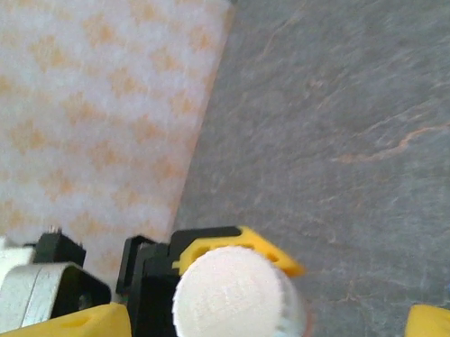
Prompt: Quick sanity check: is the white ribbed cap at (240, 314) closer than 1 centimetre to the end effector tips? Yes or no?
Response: no

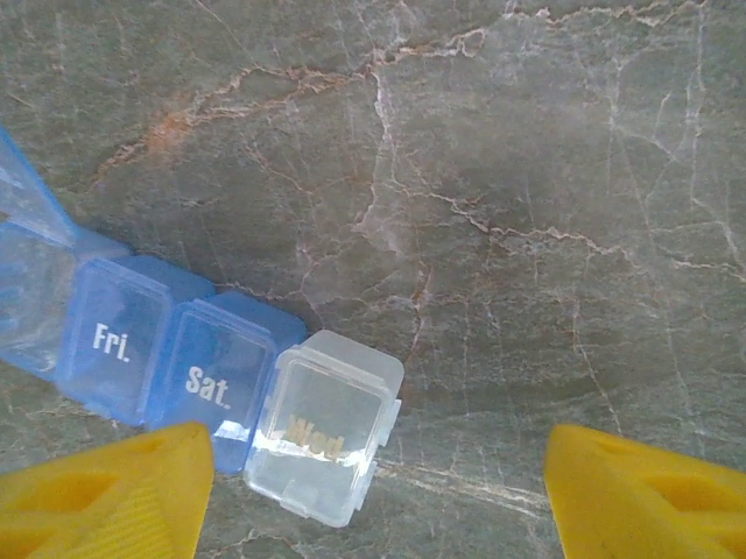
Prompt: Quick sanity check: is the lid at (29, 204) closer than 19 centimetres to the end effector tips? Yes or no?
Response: yes

